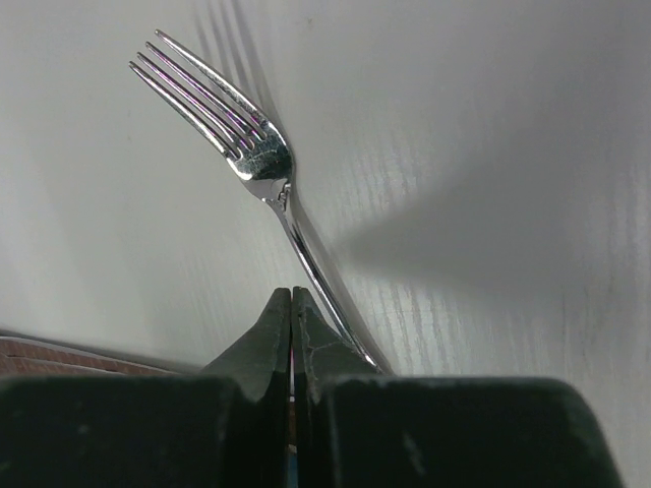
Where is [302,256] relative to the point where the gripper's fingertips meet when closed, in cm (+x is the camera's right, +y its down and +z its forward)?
(0.3, -1.2, 2.0)

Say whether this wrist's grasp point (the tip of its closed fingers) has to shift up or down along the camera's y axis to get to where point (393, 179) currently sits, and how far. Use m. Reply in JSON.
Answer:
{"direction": "up", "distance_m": 0.038}

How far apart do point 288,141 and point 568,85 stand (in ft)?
0.280

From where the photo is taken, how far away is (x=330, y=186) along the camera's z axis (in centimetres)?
15.5

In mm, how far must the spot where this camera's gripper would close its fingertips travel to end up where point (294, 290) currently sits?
10

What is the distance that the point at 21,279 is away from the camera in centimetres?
28.6

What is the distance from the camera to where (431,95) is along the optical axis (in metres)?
0.129

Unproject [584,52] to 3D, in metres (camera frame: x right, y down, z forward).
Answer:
(0.063, -0.046, 0.110)

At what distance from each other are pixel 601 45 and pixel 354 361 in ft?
0.312

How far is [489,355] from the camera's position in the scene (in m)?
0.148

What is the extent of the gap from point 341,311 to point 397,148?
0.216 feet

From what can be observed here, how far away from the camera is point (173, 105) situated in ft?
0.573

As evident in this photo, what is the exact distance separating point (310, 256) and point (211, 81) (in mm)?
76

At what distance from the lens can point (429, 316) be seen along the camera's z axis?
154mm

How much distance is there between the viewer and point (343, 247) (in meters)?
0.160

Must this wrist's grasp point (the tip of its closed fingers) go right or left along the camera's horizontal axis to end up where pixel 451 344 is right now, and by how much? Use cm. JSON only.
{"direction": "right", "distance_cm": 5.5}

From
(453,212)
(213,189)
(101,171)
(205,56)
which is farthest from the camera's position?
(101,171)

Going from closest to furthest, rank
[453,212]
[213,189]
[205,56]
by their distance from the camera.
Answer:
[453,212]
[205,56]
[213,189]

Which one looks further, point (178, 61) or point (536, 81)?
point (178, 61)

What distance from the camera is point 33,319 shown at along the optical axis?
0.298 meters

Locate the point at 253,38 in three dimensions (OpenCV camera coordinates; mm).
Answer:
(-25, -71, 149)

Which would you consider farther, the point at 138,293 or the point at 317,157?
the point at 138,293

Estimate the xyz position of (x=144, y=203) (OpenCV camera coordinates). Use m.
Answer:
(-0.085, -0.019, 0.202)

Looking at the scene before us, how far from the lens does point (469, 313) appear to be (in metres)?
0.147

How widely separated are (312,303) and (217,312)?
0.308 feet

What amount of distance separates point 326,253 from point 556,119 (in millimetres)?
84
